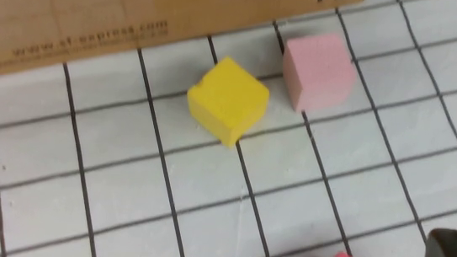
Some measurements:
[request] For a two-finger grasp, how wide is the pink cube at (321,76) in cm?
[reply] 4.7 cm
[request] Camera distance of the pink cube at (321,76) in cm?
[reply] 31.3 cm
